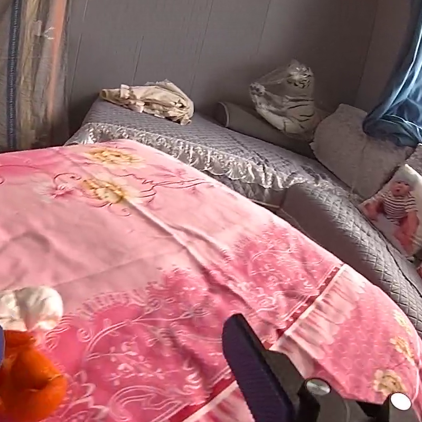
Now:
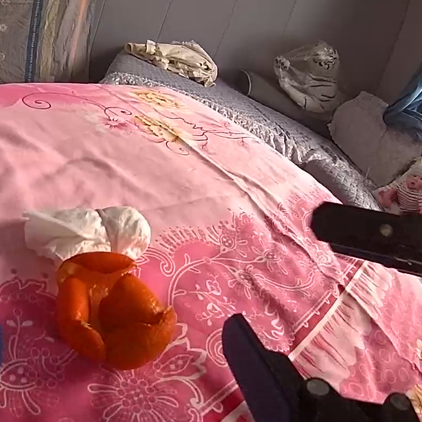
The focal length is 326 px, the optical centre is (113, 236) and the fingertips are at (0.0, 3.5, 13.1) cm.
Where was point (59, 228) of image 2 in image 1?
out of view
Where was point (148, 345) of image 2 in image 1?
[37, 406]
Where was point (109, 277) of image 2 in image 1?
[15, 350]
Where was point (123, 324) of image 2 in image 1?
[22, 387]
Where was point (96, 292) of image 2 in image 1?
[6, 361]
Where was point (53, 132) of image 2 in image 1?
[1, 209]
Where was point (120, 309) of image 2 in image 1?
[21, 376]
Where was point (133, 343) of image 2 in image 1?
[25, 404]
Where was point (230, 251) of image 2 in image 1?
[155, 310]
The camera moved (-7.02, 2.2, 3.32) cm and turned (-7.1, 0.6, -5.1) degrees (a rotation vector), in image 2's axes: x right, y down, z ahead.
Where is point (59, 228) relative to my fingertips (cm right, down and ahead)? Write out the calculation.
Same point in image 1: out of view, so can't triangulate
Estimated depth ~ 19.0 cm
Right of the camera = (x - centre x) * depth / focal length = (59 - 113) * 19.0 / 326 = -3.1 cm
Down from the camera = (y - centre y) * depth / focal length = (228 - 236) * 19.0 / 326 = -0.5 cm
From the fingertips = (right, down, depth) - fingertips = (-3.1, -0.5, 19.0) - (0.0, 3.5, 13.1) = (-3.1, -4.0, 5.9) cm
Between the fingers? no
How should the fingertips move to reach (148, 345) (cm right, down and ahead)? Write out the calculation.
Same point in image 1: (37, 406)
Lens distortion: too large to triangulate
Estimated depth ~ 14.4 cm
Right of the camera ~ 1.6 cm
Down from the camera ~ 5.0 cm
From the fingertips = (right, down, depth) - fingertips = (1.6, 5.0, 14.4) - (0.0, 3.5, 13.1) = (1.6, 1.5, 1.3) cm
Between the fingers? no
